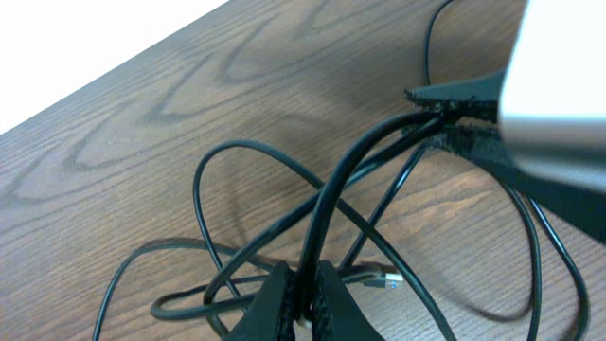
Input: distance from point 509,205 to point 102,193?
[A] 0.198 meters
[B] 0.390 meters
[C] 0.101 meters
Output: B
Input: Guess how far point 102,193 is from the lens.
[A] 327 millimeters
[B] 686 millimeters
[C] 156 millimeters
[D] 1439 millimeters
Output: A
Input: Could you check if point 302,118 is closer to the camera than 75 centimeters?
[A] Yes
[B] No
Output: A
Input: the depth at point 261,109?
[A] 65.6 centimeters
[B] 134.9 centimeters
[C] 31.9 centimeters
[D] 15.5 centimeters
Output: C
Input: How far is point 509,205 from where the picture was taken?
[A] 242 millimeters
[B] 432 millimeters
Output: A
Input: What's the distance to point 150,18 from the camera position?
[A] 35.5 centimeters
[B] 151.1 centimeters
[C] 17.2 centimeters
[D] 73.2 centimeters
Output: A
